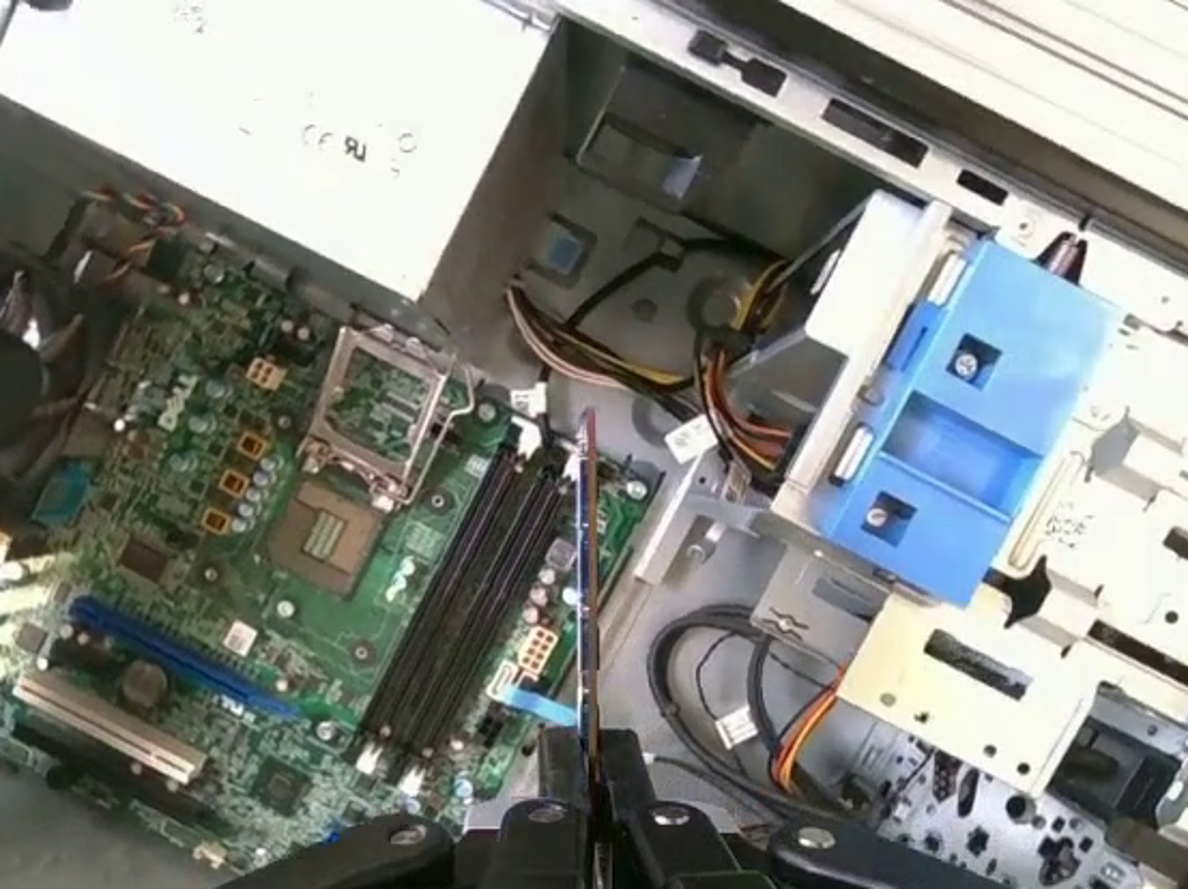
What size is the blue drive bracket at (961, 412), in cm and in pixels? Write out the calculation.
Physical span ≈ 8.1 cm
Edge pixels: (879, 565), (1039, 268)
Span in the image = √((1039 - 879)² + (565 - 268)²) = 337 px
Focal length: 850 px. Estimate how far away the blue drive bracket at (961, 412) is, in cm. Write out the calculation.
Distance from the camera = focal length × physical span / span in the image = 850 × 8.1 / 337 = 20.4 cm
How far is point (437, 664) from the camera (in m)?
0.367
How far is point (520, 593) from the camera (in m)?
0.362
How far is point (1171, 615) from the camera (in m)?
0.216
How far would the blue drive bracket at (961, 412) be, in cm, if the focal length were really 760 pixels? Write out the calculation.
Distance from the camera = focal length × physical span / span in the image = 760 × 8.1 / 337 = 18.3 cm
